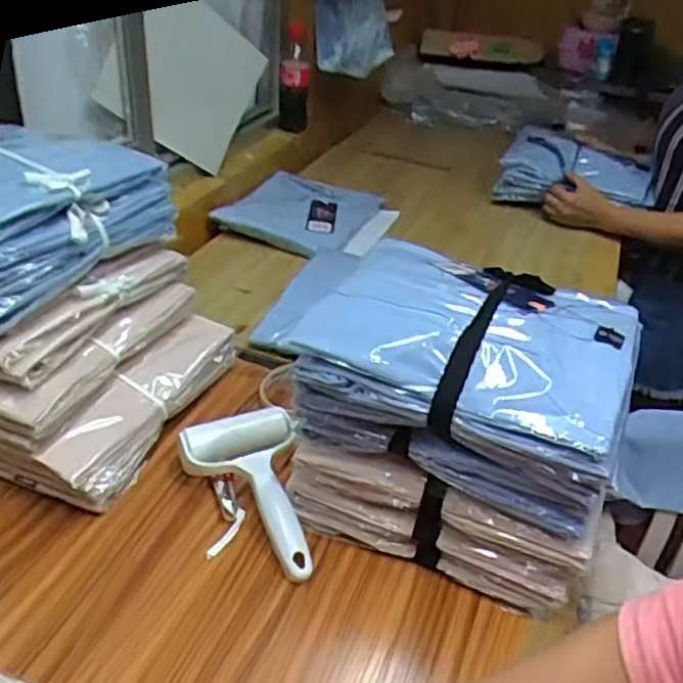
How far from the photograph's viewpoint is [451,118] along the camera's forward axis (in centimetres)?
159.0

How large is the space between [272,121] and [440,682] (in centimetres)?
106.8

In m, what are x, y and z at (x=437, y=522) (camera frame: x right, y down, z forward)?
(0.081, 0.153, 0.579)

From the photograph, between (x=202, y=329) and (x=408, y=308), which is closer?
(x=408, y=308)

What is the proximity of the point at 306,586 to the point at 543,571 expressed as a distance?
201mm

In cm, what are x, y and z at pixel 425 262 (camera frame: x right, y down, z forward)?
(7.8, -7.3, 63.5)

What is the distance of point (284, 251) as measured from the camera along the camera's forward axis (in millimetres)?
1069

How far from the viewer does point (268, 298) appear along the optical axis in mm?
1079

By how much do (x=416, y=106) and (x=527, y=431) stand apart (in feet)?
4.21

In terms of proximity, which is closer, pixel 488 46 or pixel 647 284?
pixel 647 284

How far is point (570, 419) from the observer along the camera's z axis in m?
0.49

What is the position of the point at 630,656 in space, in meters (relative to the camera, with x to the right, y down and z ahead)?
(0.150, 0.164, 0.357)

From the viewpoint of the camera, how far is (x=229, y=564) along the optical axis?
1.986 ft

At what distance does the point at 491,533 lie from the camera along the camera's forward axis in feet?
1.83

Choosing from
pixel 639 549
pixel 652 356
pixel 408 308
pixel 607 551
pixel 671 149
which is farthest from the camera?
pixel 652 356

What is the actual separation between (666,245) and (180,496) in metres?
0.92

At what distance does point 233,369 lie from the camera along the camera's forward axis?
0.83 meters

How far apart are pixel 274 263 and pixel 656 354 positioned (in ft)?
2.44

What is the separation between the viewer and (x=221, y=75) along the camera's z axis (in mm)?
1200

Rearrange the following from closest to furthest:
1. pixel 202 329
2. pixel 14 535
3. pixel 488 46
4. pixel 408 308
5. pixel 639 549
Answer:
pixel 408 308, pixel 14 535, pixel 202 329, pixel 639 549, pixel 488 46

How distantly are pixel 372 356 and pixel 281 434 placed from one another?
20.3cm

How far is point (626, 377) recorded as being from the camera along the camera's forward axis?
0.52m
